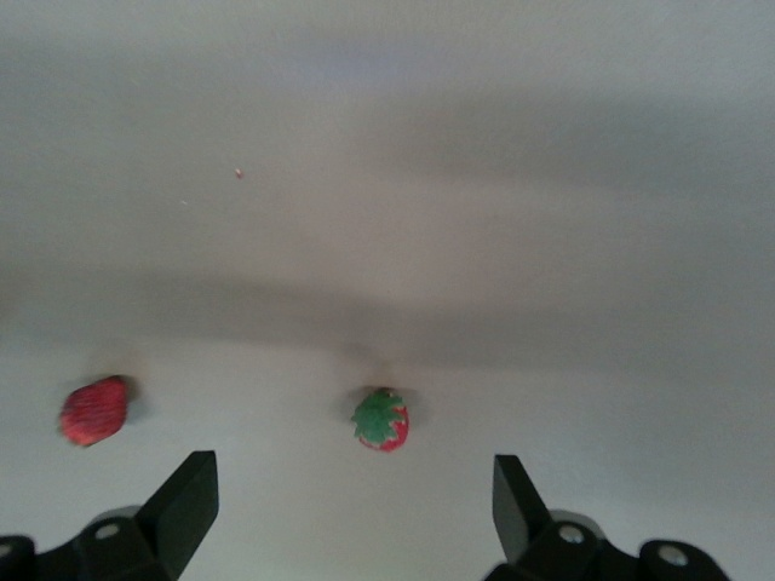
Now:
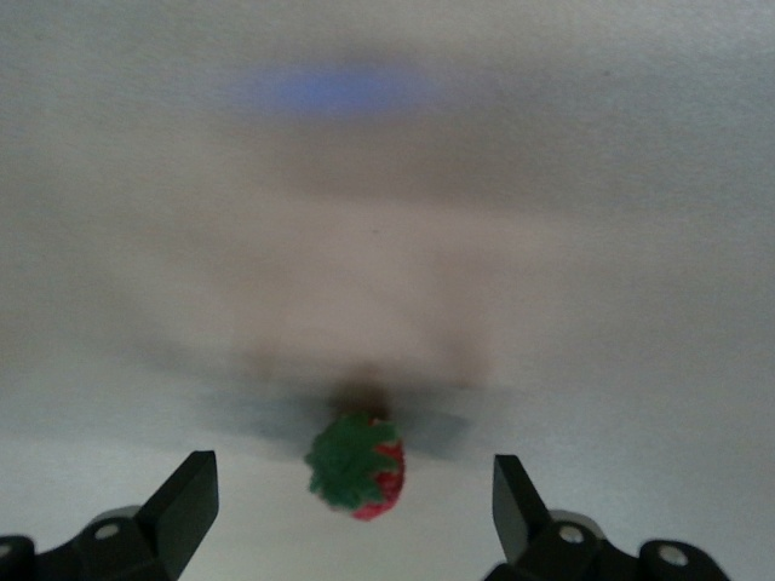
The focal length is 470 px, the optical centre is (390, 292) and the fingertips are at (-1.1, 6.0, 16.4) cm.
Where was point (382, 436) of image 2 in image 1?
[395, 402]
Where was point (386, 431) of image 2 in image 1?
[397, 400]
